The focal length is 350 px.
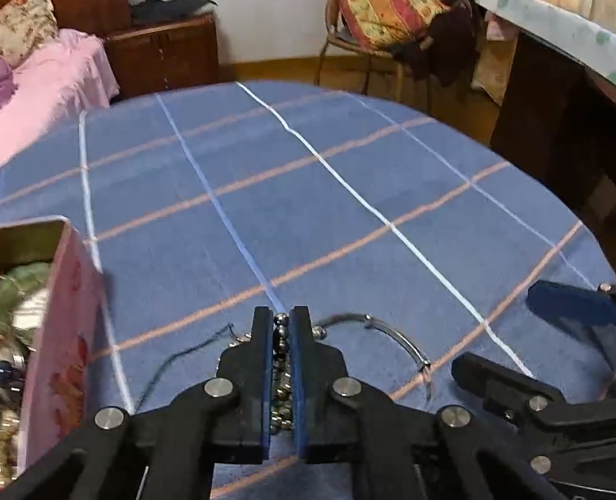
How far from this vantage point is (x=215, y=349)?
0.169 m

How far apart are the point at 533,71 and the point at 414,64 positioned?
1.425ft

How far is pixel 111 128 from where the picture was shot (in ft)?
0.972

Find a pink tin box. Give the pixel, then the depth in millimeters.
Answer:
(65,336), 133 millimeters

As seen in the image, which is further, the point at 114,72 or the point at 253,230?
the point at 114,72

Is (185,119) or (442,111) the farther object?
(442,111)

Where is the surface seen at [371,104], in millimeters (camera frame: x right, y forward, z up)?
(67, 339, 147)

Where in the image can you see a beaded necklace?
(282, 381)

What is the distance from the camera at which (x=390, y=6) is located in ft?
3.759

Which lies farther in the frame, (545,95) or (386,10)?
(386,10)

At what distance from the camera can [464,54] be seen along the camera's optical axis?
1.068 metres

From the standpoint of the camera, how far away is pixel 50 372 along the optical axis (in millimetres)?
112

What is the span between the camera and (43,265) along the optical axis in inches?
6.68

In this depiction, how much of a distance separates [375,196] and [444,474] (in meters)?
0.210

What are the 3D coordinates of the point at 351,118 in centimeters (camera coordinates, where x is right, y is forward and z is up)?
(4.3, 32.0, 12.5)

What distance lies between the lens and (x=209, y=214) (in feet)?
0.763

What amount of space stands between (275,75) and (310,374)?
84.48 inches

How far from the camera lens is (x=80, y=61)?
1006mm

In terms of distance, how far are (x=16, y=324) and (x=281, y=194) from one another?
20.0 centimetres
